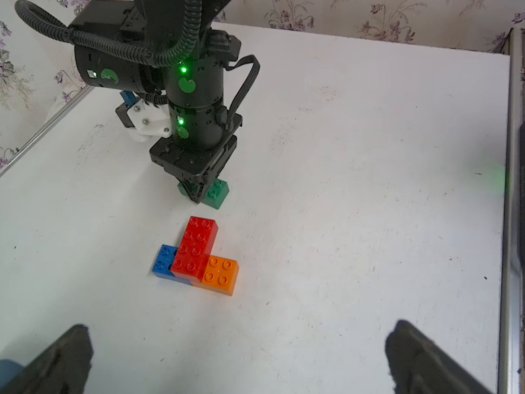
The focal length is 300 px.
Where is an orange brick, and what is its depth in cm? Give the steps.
Position in the image: (221, 269)
Endpoints: (205, 270), (236, 279)
Apparent span = √((236 − 205)² + (279 − 270)²) = 32 px
Actual span ≈ 3.5 cm
Depth = focal length × actual span / apparent span = 300 × 3.5 / 32 = 32.8 cm
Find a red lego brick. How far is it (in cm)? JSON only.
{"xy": [195, 249], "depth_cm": 33.4}
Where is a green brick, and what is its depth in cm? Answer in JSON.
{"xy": [216, 201], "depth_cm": 39.1}
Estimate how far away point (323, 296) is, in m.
0.321
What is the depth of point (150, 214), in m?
0.419
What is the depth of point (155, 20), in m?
0.217
